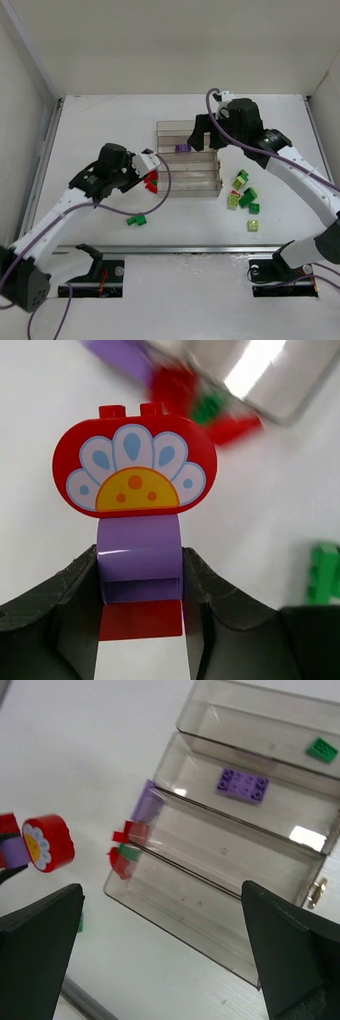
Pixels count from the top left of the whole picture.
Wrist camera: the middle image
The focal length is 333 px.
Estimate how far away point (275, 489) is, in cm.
25.4
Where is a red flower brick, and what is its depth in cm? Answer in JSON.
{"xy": [134, 470], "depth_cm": 12.7}
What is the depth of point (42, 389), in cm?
31.3
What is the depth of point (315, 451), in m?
0.240
